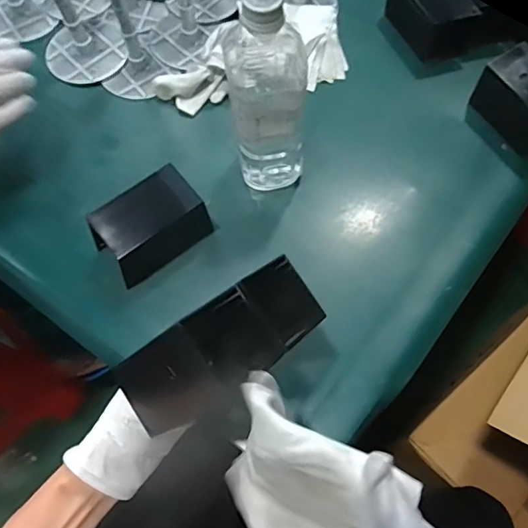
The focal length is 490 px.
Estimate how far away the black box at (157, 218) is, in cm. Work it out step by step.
Edges: (99, 251), (191, 186)
True size ≈ 10.7 cm
Apparent size = √((191 - 99)² + (251 - 186)²) = 113 px
Depth = focal length · true size / apparent size = 490 · 10.7 / 113 = 46.4 cm
